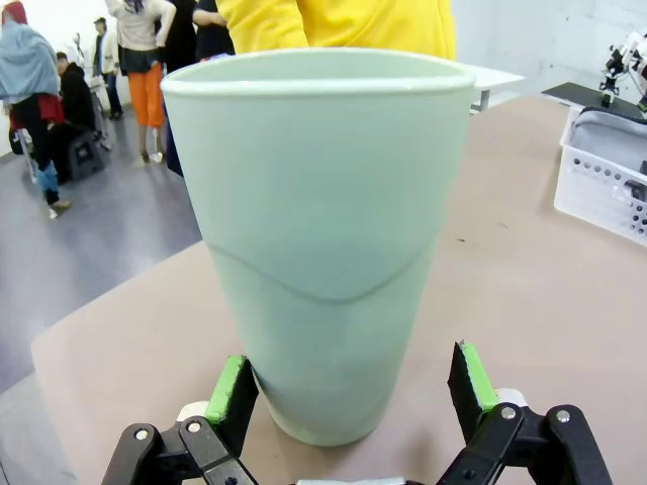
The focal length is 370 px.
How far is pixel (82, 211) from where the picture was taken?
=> 2525 mm
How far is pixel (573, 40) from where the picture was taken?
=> 2301 mm
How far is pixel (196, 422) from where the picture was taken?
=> 94 mm
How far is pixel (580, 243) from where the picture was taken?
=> 294 mm
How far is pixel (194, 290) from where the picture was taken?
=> 262 mm
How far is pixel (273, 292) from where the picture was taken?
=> 90 mm
